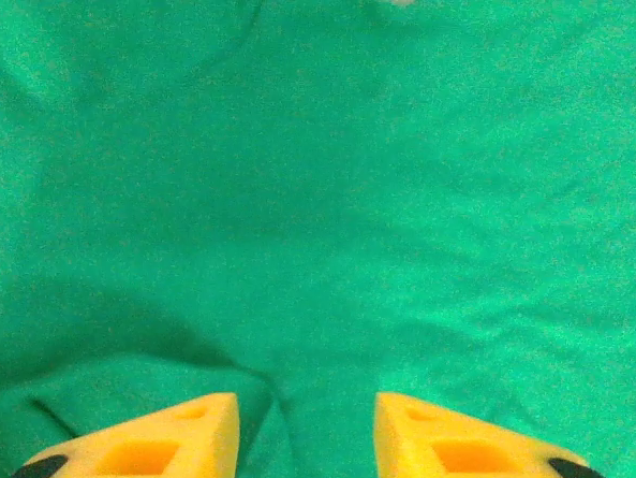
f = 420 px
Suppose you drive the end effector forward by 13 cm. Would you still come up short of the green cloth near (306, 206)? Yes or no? No.
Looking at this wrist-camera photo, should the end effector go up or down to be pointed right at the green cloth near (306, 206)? up
